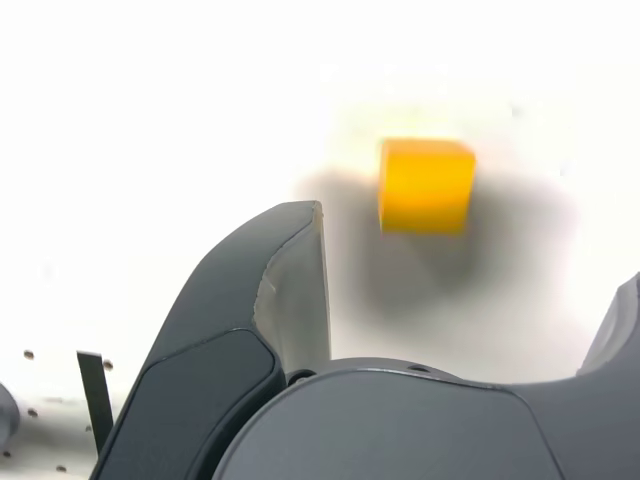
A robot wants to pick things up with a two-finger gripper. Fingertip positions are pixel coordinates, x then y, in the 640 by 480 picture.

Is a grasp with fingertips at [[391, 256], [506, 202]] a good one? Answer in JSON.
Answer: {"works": false, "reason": "slips"}

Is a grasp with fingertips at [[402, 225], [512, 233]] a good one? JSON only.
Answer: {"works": false, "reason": "finger_hits_object"}

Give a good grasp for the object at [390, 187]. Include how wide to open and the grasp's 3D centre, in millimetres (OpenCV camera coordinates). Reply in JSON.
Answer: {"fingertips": [[359, 176], [474, 180]], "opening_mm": 62, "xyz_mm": [54, -34, 212]}

